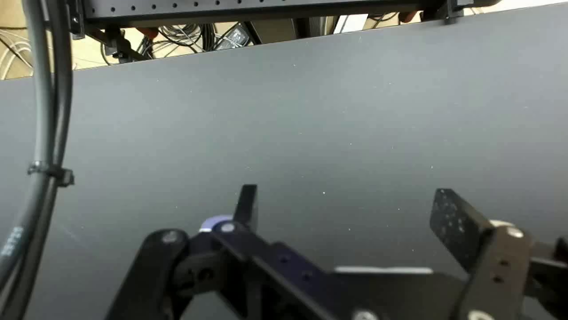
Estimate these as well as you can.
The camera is 449 mm above the work surface.
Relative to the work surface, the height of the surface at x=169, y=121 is 0 mm.
